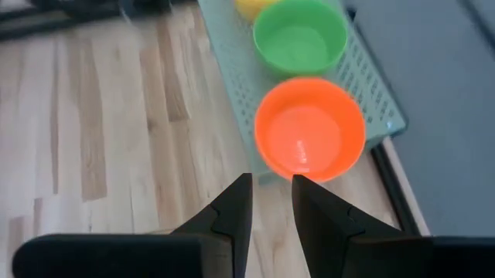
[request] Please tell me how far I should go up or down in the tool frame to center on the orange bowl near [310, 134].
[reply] 4.0 cm down
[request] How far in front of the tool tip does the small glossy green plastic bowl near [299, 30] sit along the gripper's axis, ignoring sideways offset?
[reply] 30.1 cm
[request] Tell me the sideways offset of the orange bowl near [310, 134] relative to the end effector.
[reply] 5.9 cm to the right
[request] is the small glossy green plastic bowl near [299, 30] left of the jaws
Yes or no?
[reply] no
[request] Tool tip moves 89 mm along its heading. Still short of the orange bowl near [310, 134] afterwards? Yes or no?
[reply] yes
